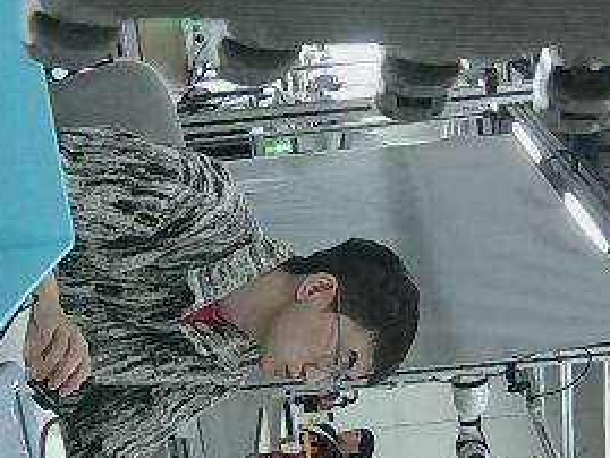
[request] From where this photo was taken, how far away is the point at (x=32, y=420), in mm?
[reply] About 964mm.
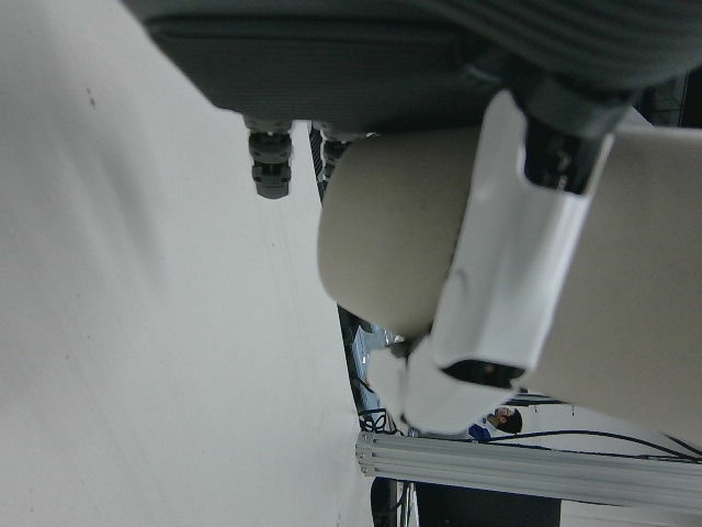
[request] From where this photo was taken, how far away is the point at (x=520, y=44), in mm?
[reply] About 77mm.
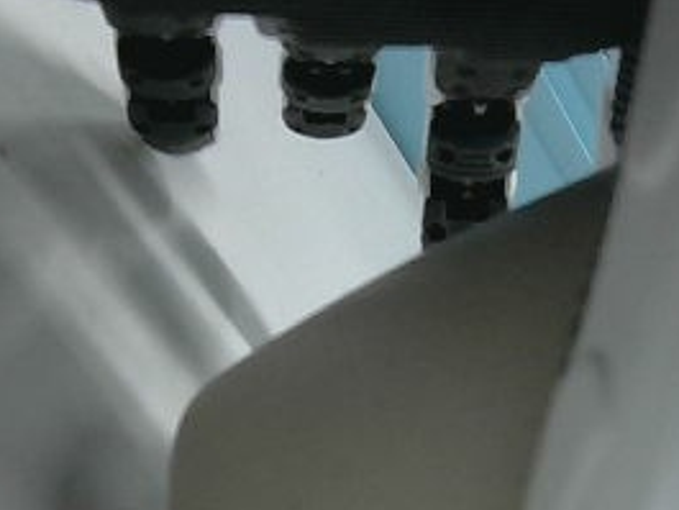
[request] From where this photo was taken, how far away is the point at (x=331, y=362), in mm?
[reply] About 126mm.
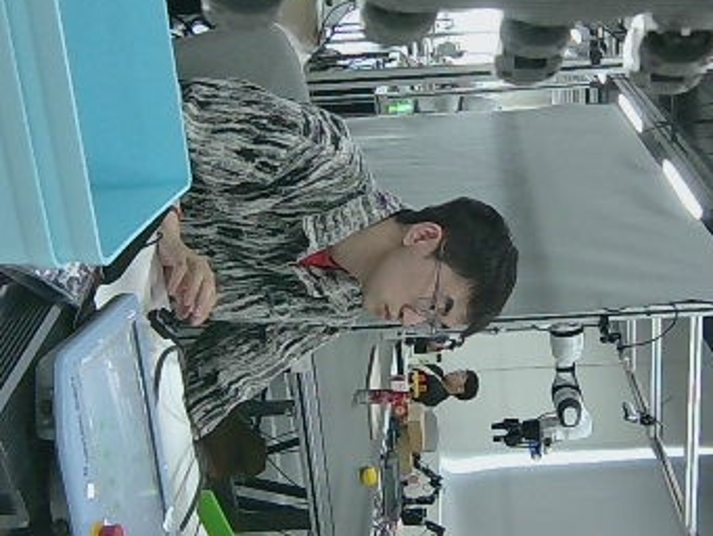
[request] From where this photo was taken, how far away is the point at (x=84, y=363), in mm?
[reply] About 886mm.
